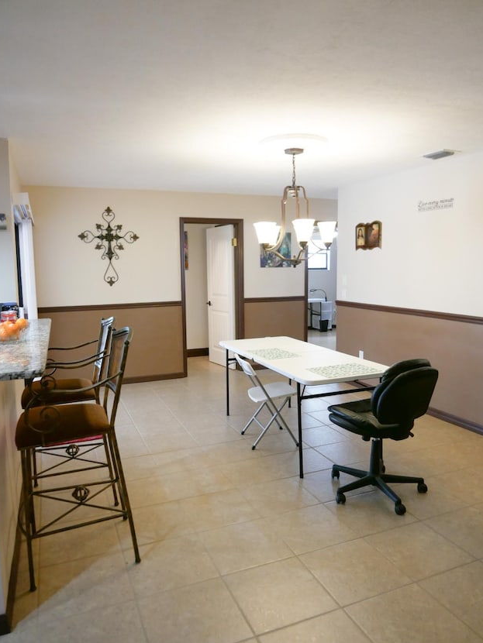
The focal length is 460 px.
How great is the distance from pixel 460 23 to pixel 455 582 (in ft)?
7.83

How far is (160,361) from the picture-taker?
5851 mm

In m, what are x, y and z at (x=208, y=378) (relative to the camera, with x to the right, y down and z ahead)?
(-0.42, 0.73, 5.95)

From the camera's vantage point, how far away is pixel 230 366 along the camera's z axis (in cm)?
644

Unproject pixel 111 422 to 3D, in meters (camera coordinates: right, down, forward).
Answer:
(-0.64, 0.50, 2.27)

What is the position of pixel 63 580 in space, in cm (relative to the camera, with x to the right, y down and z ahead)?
(-83, 121, 217)

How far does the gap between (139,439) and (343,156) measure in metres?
2.98

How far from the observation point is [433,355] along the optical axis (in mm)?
4389

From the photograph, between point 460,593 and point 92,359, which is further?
point 92,359

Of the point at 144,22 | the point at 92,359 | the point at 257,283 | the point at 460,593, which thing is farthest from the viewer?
the point at 257,283

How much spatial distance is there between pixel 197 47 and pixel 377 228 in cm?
349

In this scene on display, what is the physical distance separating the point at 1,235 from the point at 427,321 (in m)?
3.74

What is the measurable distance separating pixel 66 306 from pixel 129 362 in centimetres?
100

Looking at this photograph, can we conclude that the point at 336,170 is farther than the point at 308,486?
Yes

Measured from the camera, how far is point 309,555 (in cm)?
233

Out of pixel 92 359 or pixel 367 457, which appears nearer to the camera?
pixel 92 359

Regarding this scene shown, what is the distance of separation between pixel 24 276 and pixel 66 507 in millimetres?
2782

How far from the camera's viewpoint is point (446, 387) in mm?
4263

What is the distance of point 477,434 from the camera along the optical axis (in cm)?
394

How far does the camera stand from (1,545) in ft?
6.35

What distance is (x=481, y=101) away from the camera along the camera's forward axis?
2682 mm

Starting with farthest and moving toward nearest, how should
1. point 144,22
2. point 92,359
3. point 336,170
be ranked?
point 336,170, point 92,359, point 144,22

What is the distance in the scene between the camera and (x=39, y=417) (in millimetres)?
2218
